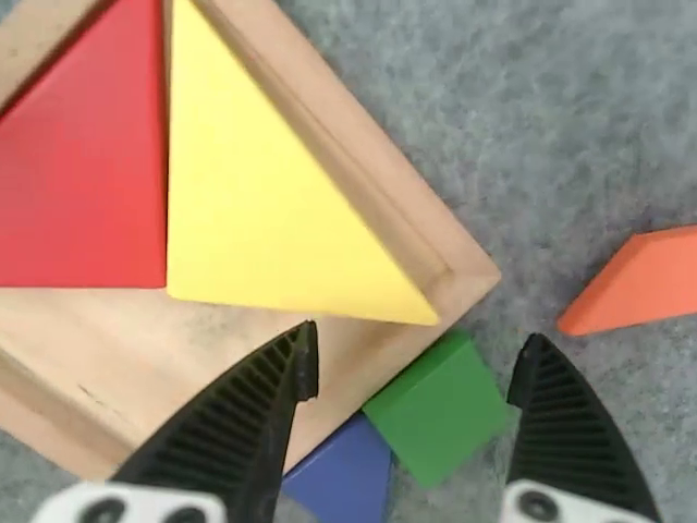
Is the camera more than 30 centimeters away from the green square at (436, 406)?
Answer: nope
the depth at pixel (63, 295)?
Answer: about 13.1 centimeters
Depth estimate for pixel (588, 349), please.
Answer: about 16.4 centimeters
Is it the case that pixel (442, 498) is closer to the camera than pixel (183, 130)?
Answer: nope
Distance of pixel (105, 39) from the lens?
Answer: about 11.0 centimeters
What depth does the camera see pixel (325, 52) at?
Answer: about 12.6 centimeters
